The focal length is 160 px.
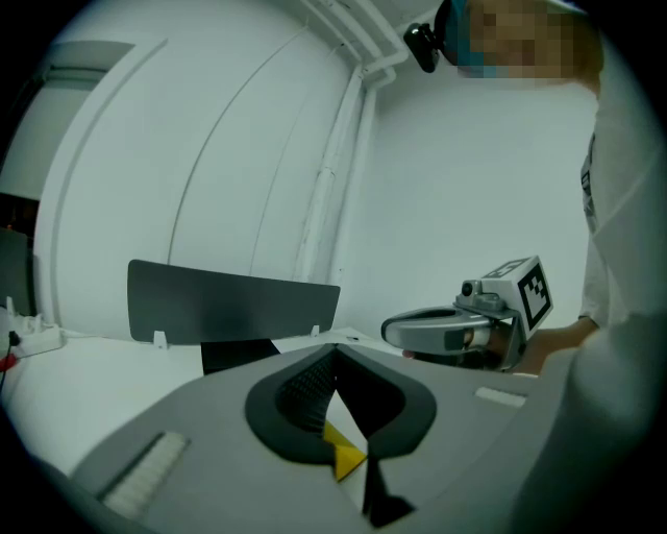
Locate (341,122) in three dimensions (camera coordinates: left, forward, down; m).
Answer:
(-0.042, 0.703, -0.811)

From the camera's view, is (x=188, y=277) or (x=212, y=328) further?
(x=212, y=328)

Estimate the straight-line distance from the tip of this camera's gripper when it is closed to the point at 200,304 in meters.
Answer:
0.482

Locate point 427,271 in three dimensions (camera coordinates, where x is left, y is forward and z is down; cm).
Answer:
(-47.3, 72.4, 2.7)

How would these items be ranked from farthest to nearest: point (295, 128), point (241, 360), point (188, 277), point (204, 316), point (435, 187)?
1. point (435, 187)
2. point (295, 128)
3. point (204, 316)
4. point (188, 277)
5. point (241, 360)

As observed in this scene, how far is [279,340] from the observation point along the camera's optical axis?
23.14 inches

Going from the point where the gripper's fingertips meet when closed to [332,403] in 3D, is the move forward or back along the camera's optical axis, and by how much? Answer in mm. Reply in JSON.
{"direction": "forward", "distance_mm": 225}

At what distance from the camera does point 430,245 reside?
0.731 meters

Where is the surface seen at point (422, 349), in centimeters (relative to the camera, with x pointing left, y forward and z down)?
(-8.2, 12.4, 7.7)

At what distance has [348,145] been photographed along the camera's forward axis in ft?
2.833

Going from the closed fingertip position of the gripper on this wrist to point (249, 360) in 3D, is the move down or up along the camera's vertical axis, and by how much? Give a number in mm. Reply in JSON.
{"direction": "down", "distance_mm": 174}

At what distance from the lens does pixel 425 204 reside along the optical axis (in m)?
0.770

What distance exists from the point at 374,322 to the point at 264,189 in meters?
0.875

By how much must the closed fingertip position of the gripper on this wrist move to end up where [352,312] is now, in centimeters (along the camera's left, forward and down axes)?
(-11.1, 86.0, 23.8)

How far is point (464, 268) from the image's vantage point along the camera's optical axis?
0.611 m

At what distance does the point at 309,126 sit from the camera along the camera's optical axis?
652 millimetres

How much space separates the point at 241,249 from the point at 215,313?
0.255 m

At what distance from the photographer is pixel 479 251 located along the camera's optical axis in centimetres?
57.0

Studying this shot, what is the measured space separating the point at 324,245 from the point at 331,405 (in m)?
0.693

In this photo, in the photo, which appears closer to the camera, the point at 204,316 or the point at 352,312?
the point at 204,316

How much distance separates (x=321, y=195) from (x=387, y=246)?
1.549 feet

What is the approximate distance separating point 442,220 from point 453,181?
0.242 m

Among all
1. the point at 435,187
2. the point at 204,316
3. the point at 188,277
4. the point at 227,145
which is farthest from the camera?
the point at 435,187

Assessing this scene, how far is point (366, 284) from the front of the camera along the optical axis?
37.01 inches

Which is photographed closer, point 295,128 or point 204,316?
point 204,316

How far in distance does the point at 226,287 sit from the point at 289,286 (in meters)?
0.221

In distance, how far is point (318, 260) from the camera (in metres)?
0.815
